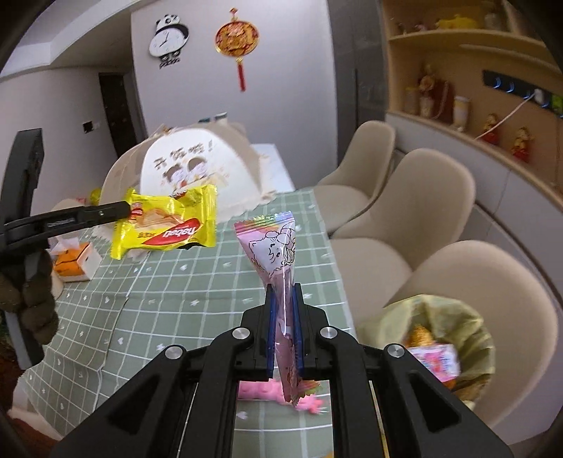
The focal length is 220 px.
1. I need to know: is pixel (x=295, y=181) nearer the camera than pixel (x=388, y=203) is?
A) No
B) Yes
A
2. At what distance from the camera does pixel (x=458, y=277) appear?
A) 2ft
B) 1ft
B
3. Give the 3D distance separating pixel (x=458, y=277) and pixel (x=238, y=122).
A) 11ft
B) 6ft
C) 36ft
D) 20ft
B
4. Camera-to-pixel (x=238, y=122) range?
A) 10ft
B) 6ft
B
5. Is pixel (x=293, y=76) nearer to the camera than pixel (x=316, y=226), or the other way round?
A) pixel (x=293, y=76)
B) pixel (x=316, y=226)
B
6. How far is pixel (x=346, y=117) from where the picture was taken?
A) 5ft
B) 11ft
A
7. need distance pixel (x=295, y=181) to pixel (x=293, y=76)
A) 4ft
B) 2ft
A
